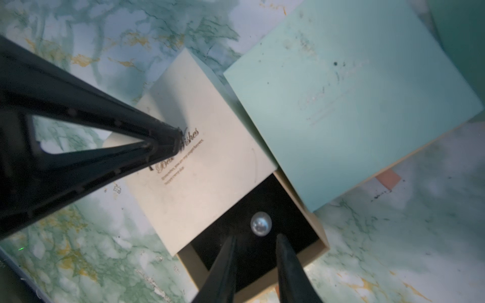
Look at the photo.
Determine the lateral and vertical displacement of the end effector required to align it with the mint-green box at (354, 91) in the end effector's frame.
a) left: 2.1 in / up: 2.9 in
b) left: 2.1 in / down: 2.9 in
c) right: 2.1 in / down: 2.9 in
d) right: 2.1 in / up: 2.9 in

d) right: 2.1 in / up: 2.9 in

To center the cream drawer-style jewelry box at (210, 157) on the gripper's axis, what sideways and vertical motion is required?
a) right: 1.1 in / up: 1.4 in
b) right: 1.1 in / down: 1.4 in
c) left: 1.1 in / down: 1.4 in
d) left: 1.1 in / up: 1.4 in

d) left: 1.1 in / up: 1.4 in

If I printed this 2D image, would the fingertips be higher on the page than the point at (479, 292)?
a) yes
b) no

a) yes

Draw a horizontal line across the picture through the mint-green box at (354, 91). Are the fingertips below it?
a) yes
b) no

a) yes

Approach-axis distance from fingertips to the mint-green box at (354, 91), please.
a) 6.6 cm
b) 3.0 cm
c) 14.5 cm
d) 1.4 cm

b) 3.0 cm

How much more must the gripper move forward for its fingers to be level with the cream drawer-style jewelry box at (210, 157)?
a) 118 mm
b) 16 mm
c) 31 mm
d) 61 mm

c) 31 mm

